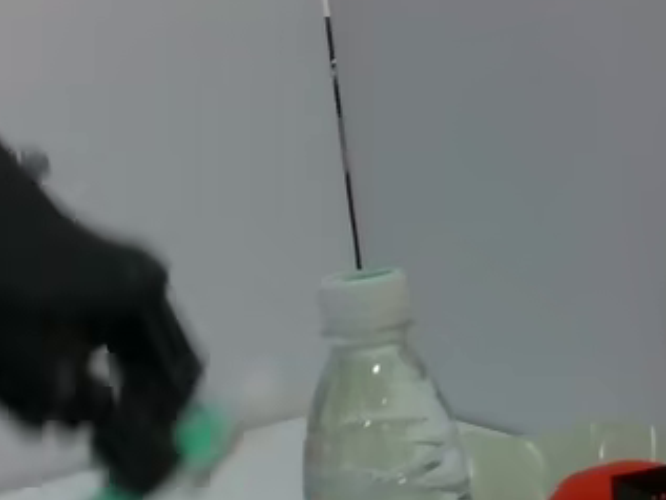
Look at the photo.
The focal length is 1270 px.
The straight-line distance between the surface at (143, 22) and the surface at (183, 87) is 5.4 cm.
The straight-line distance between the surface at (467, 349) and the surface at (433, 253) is 7.5 cm.
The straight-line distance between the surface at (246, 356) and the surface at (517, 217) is 26.5 cm.
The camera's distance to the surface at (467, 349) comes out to 90.6 cm.
